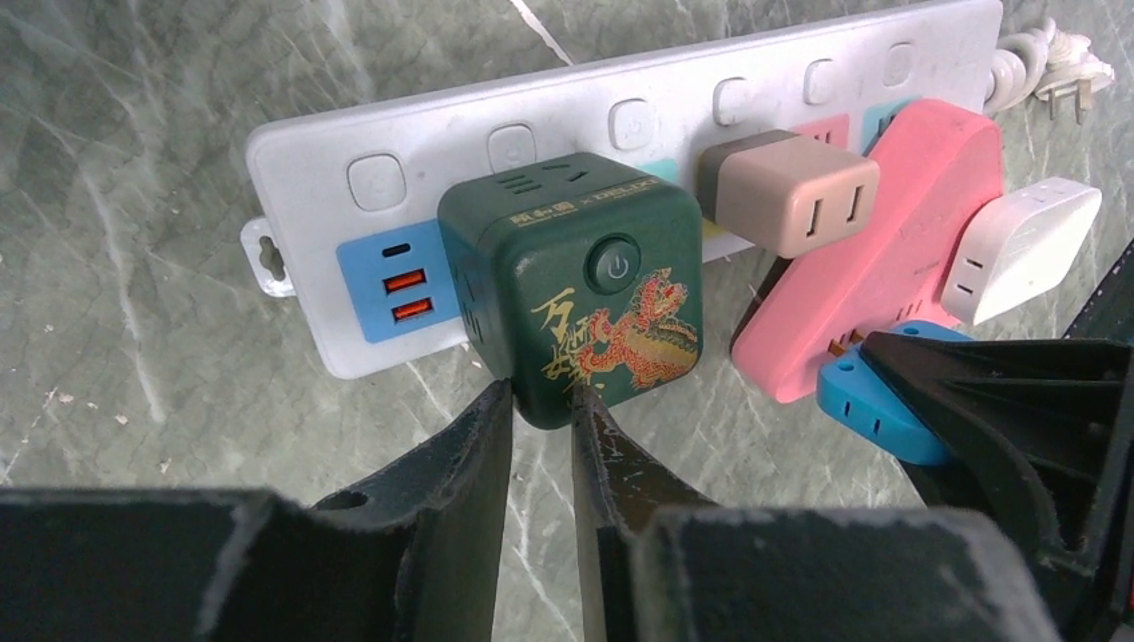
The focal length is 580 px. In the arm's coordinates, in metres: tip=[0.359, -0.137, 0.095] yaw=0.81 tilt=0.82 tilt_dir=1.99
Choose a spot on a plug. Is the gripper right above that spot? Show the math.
Plug: pixel (785, 187)
Spot straight below the gripper: (541, 392)
Gap right in the picture ≈ 0.079 m
Gap up in the picture ≈ 0.055 m
Picture right, in the arm's axes = (cos(yaw), sin(yaw)) = (cos(0.81), sin(0.81)) = (0.689, 0.724)
Picture up, in the arm's axes = (-sin(yaw), cos(yaw)) = (-0.724, 0.689)
Move = gap right * picture right + gap up * picture up = 0.079 * (0.689, 0.724) + 0.055 * (-0.724, 0.689) = (0.015, 0.095) m
Target = tip + move = (0.359, -0.137) + (0.015, 0.095) = (0.374, -0.042) m
Length of the move = sqrt(0.015^2 + 0.095^2) = 0.096 m
Lined up (within 0.02 m)? 0.096 >= 0.02, so no
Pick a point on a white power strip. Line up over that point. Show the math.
White power strip: pixel (356, 167)
Spot straight below the gripper: (541, 392)
Gap right in the picture ≈ -0.042 m
Gap up in the picture ≈ 0.058 m
Picture right, in the arm's axes = (cos(yaw), sin(yaw)) = (cos(0.81), sin(0.81)) = (0.689, 0.724)
Picture up, in the arm's axes = (-sin(yaw), cos(yaw)) = (-0.724, 0.689)
Move = gap right * picture right + gap up * picture up = -0.042 * (0.689, 0.724) + 0.058 * (-0.724, 0.689) = (-0.071, 0.010) m
Target = tip + move = (0.359, -0.137) + (-0.071, 0.010) = (0.288, -0.127) m
Length of the move = sqrt((-0.071)^2 + 0.010^2) = 0.072 m
Lined up already (within 0.02 m)? 0.072 >= 0.02, so no
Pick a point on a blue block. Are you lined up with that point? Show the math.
Blue block: pixel (860, 401)
Spot straight below the gripper: (541, 392)
Gap right in the picture ≈ 0.128 m
Gap up in the picture ≈ -0.019 m
Picture right, in the arm's axes = (cos(yaw), sin(yaw)) = (cos(0.81), sin(0.81)) = (0.689, 0.724)
Picture up, in the arm's axes = (-sin(yaw), cos(yaw)) = (-0.724, 0.689)
Move = gap right * picture right + gap up * picture up = 0.128 * (0.689, 0.724) + (-0.019) * (-0.724, 0.689) = (0.102, 0.080) m
Target = tip + move = (0.359, -0.137) + (0.102, 0.080) = (0.461, -0.057) m
Length of the move = sqrt(0.102^2 + 0.080^2) = 0.130 m
Lined up (within 0.02 m)? 0.130 >= 0.02, so no
